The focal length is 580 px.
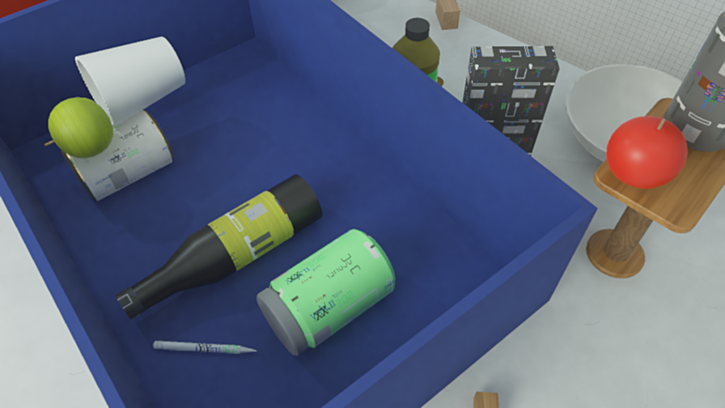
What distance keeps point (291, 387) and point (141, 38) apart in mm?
512

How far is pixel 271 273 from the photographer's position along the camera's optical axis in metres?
0.66

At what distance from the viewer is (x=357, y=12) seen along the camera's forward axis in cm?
95.0

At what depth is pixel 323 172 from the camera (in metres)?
0.74

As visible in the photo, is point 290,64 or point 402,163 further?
point 290,64

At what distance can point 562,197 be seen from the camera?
51.3cm

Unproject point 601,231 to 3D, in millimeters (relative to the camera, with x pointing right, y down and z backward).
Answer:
(279, 33, -677)

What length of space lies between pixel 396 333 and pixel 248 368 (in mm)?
156

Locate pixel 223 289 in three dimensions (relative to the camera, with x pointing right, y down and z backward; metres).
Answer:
(-0.154, 0.095, -0.644)

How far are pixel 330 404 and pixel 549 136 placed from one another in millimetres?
520

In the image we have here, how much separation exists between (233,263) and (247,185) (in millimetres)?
140

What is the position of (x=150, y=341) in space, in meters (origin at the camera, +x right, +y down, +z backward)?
(-0.221, 0.144, -0.608)

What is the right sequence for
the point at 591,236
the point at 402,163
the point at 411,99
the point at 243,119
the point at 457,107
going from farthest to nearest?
1. the point at 243,119
2. the point at 402,163
3. the point at 591,236
4. the point at 411,99
5. the point at 457,107

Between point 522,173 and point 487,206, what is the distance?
3.36 inches

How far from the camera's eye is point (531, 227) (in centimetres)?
57.5

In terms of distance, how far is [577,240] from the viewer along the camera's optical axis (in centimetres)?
52.8

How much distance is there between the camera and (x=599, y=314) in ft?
2.04

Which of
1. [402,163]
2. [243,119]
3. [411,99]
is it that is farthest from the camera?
[243,119]

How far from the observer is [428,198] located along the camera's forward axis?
715 mm

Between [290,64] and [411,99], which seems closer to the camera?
[411,99]

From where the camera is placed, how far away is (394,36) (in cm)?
91.2

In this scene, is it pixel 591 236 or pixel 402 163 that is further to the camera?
pixel 402 163

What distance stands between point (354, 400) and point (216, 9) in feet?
2.07
